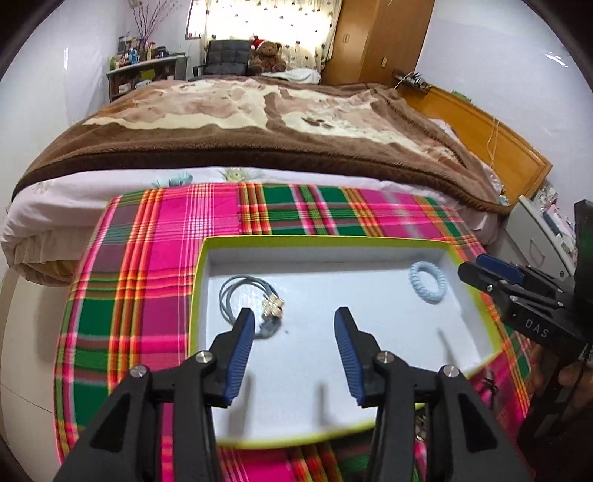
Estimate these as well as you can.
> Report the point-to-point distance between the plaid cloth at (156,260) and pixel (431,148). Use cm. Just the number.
109.4
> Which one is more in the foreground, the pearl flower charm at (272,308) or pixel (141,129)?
pearl flower charm at (272,308)
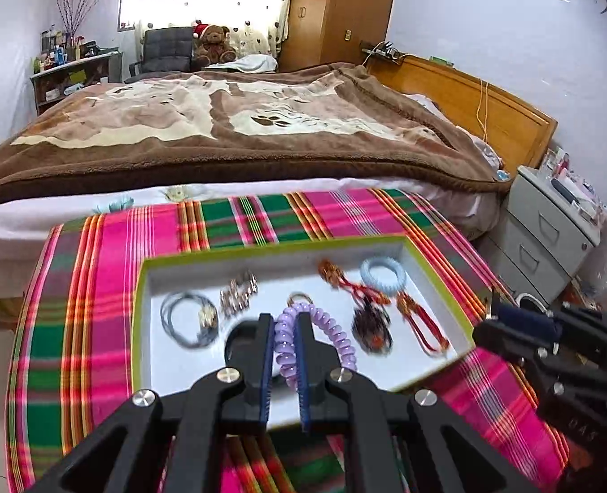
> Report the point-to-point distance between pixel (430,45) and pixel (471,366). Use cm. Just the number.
192.9
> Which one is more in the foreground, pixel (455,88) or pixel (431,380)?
pixel (431,380)
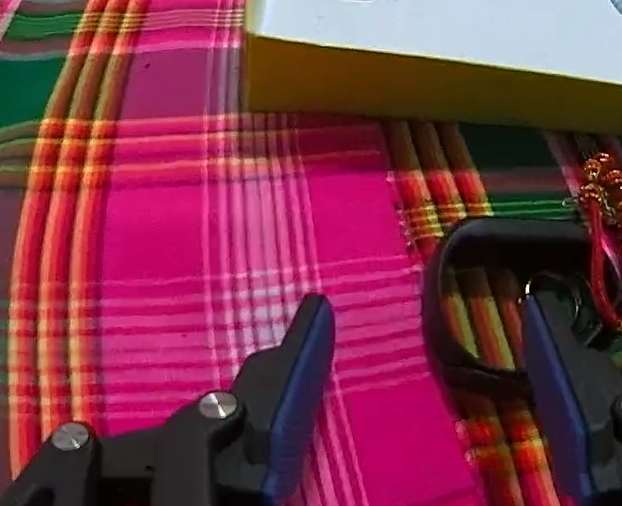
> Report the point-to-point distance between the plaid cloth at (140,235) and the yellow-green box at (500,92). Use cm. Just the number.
13.1
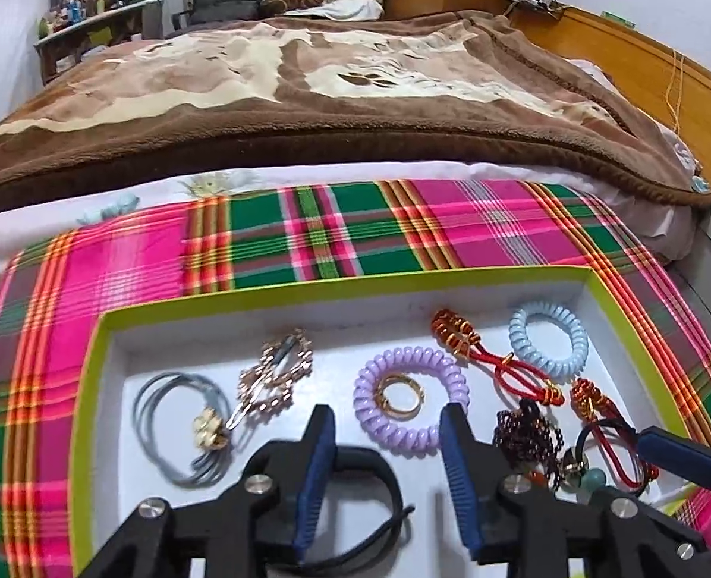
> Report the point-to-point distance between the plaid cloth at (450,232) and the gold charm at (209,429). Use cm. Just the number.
19.7
